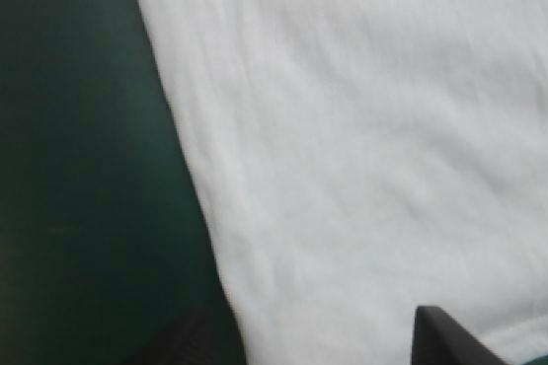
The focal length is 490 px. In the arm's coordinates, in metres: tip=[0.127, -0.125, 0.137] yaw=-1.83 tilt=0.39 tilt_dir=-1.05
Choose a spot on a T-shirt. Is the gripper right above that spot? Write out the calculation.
T-shirt: at (395, 178)
Going straight down, the gripper lands at: (268, 283)
Offset right in the picture ≈ 0.052 m
Offset up in the picture ≈ 0.038 m
Picture right, in the arm's axes = (cos(yaw), sin(yaw)) = (cos(-1.83), sin(-1.83)) = (-0.256, -0.967)
Picture up, in the arm's axes = (-sin(yaw), cos(yaw)) = (0.967, -0.256)
Move = offset right × picture right + offset up × picture up = 0.052 × (-0.256, -0.967) + 0.038 × (0.967, -0.256) = (0.023, -0.060) m
Goal = tip + move = (0.127, -0.125) + (0.023, -0.060) = (0.150, -0.185) m
Distance to move = √(0.023² + (-0.060)²) = 0.064 m
Lined up (within 0.02 m)? 0.064 ≥ 0.02, so no
